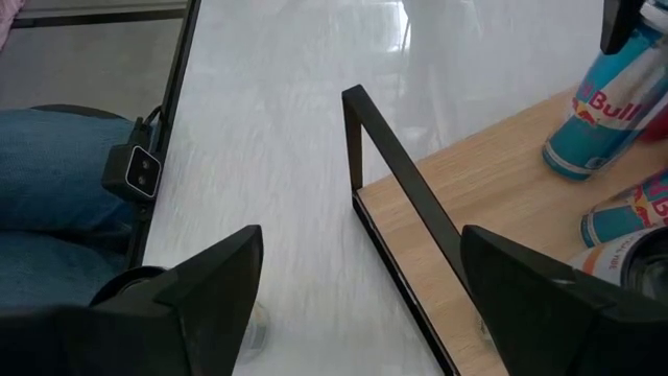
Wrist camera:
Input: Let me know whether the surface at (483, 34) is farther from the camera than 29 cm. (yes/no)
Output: yes
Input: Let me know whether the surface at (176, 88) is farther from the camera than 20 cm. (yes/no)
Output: yes
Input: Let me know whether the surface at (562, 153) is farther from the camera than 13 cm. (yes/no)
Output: yes
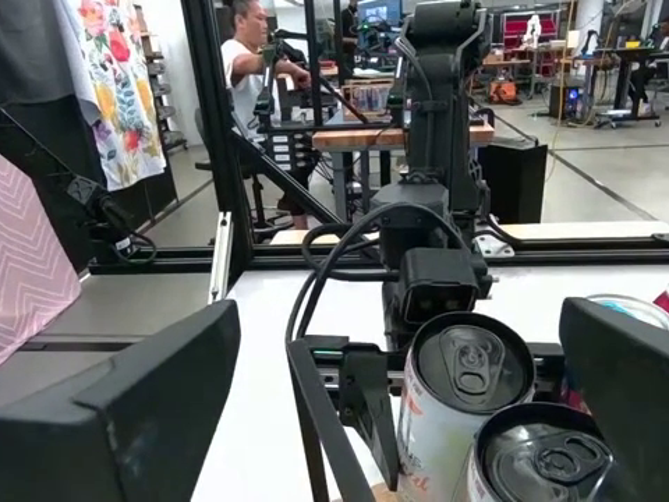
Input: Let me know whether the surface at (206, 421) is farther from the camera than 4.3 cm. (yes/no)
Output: yes
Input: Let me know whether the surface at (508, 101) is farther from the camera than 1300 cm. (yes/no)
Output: no
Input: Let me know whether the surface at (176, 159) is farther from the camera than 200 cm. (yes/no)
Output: yes
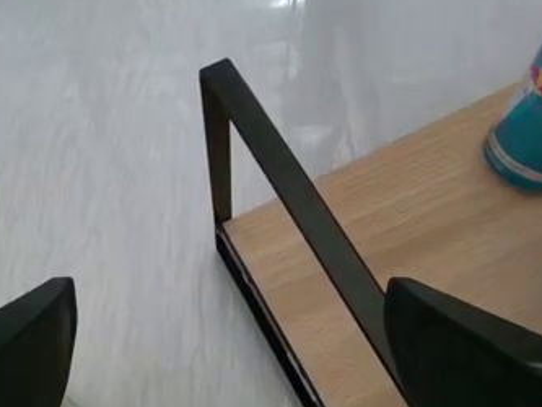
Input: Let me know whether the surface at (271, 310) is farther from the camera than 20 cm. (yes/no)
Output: yes
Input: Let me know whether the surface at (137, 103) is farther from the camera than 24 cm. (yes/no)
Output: yes
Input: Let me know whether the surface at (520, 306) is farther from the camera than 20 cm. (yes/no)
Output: yes
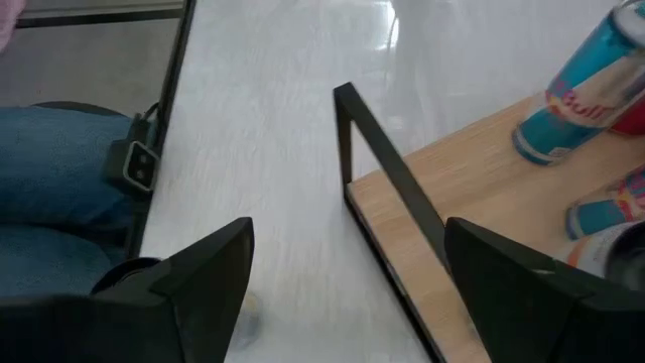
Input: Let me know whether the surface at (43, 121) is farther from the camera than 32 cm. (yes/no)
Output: yes
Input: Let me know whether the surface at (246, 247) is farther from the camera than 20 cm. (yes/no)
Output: no
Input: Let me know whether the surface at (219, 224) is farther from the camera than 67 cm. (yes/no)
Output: no
